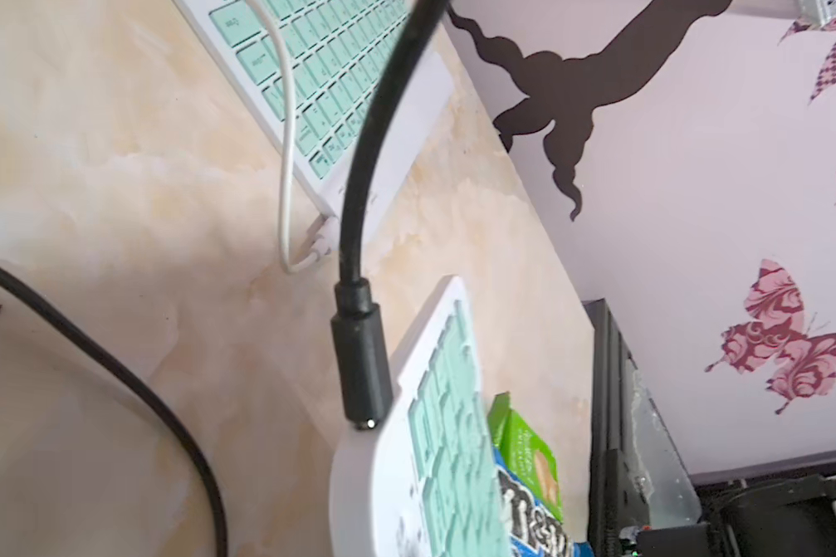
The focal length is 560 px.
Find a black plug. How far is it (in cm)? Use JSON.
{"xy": [359, 325], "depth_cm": 8.6}
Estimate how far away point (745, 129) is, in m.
0.532
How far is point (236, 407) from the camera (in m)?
0.182
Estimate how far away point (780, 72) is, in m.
0.502
